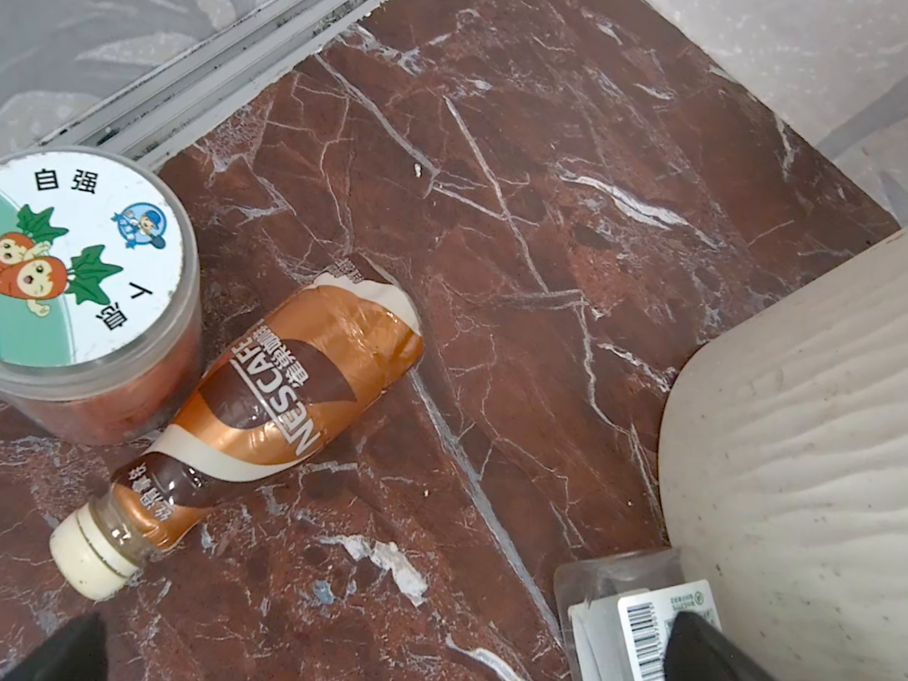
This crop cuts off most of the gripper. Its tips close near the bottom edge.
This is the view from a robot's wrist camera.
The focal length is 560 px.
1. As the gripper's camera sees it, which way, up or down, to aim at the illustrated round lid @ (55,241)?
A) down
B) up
B
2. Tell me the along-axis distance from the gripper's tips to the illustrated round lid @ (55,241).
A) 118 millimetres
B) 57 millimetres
A
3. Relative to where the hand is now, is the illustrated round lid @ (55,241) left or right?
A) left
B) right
A
